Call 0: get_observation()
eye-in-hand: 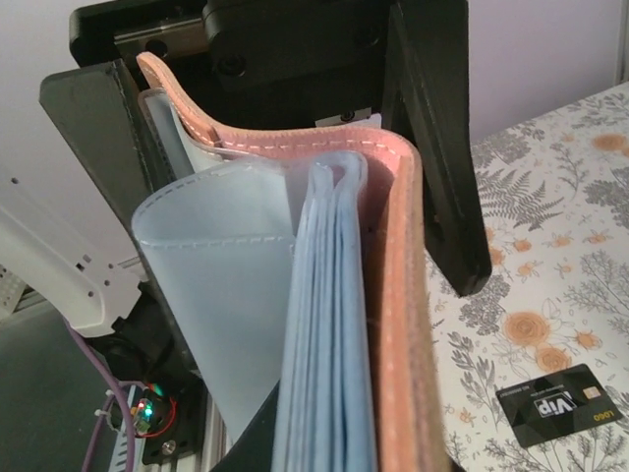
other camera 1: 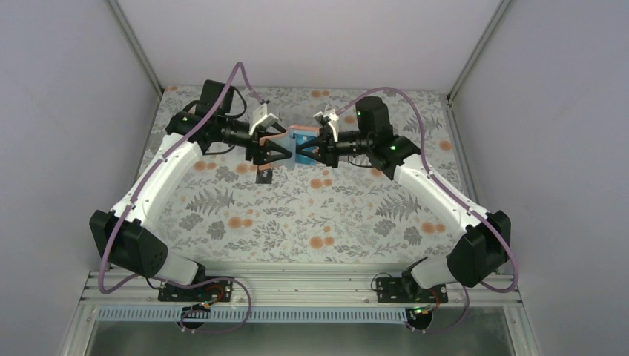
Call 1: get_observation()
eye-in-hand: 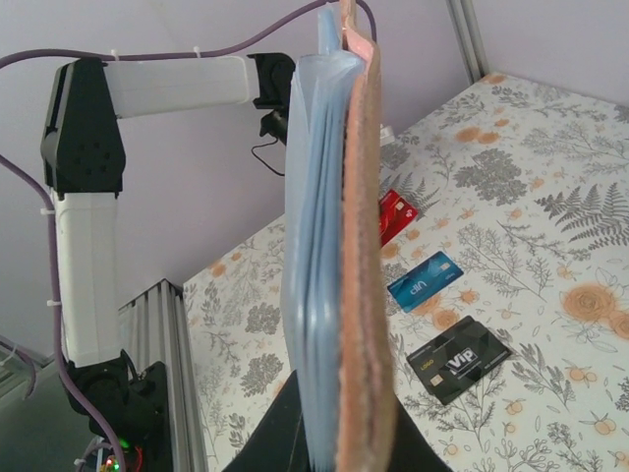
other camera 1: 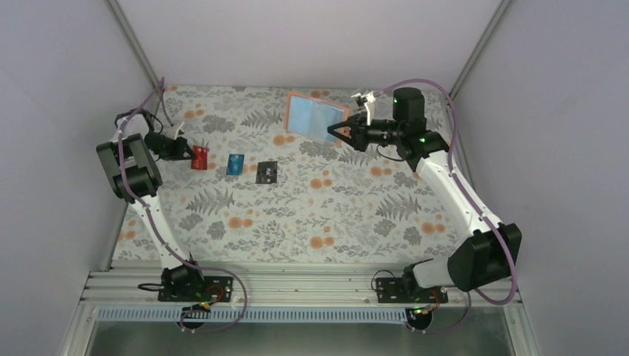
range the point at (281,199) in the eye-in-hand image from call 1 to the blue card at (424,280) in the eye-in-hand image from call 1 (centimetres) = 37.8
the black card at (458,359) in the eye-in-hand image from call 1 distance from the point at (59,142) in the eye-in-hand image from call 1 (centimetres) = 44.7
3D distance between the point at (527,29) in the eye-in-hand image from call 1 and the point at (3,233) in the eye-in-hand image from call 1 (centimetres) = 89.0
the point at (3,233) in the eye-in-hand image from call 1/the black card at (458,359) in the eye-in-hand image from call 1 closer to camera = black card at (458,359) in the eye-in-hand image from call 1
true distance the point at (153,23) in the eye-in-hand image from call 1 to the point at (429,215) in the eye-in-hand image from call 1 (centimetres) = 48.3
